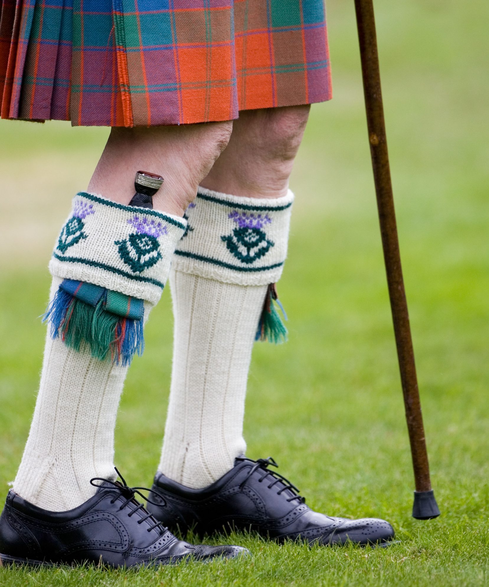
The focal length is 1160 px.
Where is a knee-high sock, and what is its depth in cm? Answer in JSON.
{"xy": [81, 368], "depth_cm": 132.9}
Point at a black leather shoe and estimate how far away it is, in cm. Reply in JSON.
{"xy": [258, 508], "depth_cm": 148.8}
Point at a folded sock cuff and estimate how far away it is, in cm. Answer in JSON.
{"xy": [116, 247], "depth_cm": 128.9}
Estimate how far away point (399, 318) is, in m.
1.490
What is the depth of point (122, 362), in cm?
132.3
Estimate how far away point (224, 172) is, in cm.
147.2
